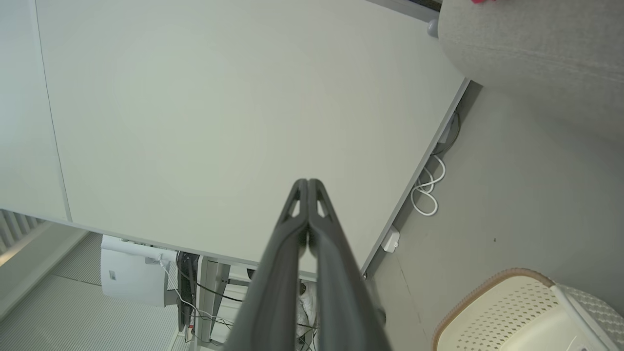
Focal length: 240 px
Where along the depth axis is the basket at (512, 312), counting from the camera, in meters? It's about 0.408 meters away.
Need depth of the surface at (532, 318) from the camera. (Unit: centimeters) That's 40.0 centimeters.
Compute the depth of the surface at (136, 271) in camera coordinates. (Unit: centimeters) Approximately 106.8 centimeters.
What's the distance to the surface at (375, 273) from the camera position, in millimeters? Close to 1058 millimeters.
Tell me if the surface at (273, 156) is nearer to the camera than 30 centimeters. No.
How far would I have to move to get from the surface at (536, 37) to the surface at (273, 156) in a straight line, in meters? It comes to 0.655 meters.
